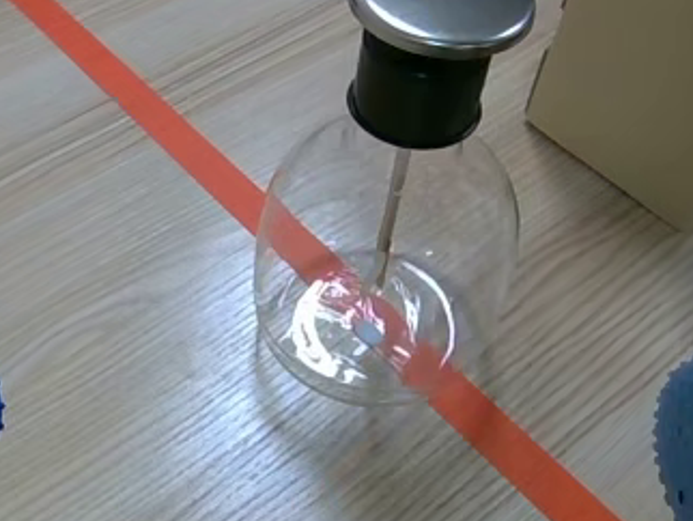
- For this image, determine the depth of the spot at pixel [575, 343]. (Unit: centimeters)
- 35.7 cm
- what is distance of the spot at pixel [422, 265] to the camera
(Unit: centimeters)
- 28.1 cm
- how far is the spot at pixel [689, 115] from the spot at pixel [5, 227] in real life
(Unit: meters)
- 0.296 m
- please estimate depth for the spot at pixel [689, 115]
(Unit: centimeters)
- 37.0 cm
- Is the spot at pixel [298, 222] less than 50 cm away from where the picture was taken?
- yep
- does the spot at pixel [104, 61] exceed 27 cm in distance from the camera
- yep
